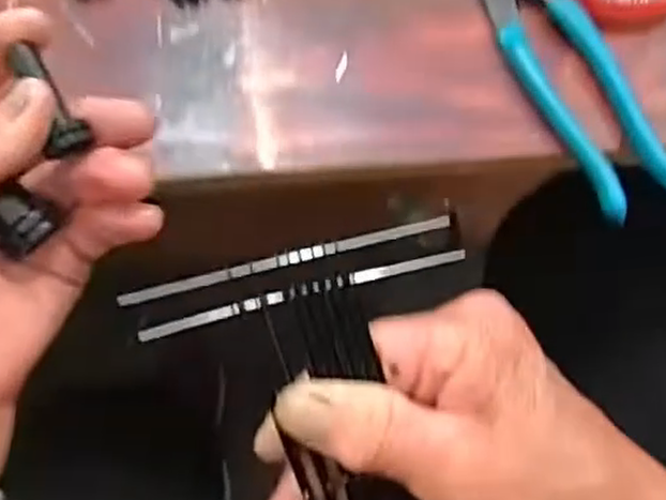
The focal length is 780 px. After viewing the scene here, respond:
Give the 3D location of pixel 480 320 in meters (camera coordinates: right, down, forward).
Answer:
(0.045, 0.022, 0.236)

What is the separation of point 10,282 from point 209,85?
0.415ft

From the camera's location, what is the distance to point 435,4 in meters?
0.365

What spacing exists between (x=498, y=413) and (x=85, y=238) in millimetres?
163

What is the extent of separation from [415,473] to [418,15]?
0.737 feet

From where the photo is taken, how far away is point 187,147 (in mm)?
352

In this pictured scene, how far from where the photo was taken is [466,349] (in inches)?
9.20

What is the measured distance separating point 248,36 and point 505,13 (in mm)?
120

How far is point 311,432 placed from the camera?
9.44 inches

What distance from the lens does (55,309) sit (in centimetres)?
29.6

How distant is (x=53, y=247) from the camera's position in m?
0.304

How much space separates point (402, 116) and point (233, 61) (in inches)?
3.21

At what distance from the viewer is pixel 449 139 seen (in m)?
0.347

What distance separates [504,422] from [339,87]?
192mm

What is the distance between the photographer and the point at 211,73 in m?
0.368

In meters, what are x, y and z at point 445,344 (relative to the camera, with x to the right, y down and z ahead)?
(0.035, 0.029, 0.237)

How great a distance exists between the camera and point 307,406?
241 mm

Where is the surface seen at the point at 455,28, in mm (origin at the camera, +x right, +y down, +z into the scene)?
(58, -104, 360)
